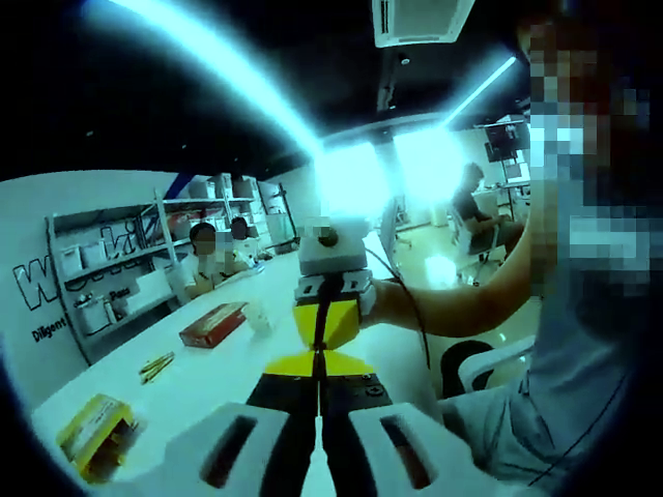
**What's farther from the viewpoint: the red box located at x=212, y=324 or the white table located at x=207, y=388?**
The red box

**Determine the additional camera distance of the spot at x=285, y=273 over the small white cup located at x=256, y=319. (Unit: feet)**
Around 2.3 ft

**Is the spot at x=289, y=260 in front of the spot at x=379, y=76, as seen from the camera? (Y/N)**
Y

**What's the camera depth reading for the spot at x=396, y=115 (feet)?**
Around 12.4 ft

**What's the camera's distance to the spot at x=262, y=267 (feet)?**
Around 5.1 ft

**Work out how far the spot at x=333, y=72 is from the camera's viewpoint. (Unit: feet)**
Around 7.4 ft

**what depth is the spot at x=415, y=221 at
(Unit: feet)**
Around 15.8 ft

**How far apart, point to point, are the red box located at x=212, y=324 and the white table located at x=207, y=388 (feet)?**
Around 0.9 ft

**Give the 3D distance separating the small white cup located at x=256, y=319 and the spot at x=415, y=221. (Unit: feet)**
Around 16.1 ft

